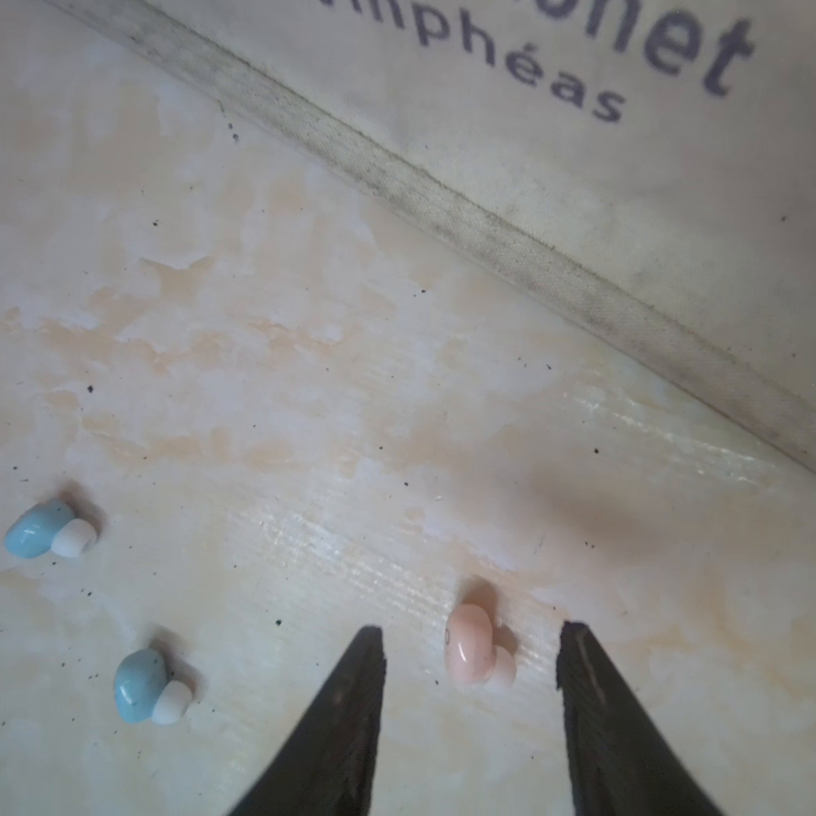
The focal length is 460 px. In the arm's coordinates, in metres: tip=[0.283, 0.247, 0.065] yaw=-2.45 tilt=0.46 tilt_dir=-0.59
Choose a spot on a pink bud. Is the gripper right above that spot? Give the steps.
Pink bud: pixel (472, 646)
Spot straight below the gripper: (493, 556)
Error right in the picture ≈ -0.006 m
Error up in the picture ≈ -0.025 m
Picture right, in the arm's axes = (cos(yaw), sin(yaw)) = (cos(-2.45), sin(-2.45)) = (-0.770, -0.638)
Picture up, in the arm's axes = (-sin(yaw), cos(yaw)) = (0.638, -0.770)
Move = error right × picture right + error up × picture up = -0.006 × (-0.770, -0.638) + (-0.025) × (0.638, -0.770) = (-0.011, 0.023) m
Goal = tip + move = (0.283, 0.247) + (-0.011, 0.023) = (0.272, 0.270) m
Distance to move = √((-0.011)² + 0.023²) = 0.025 m
Lined up (within 0.02 m)? 0.025 ≥ 0.02, so no
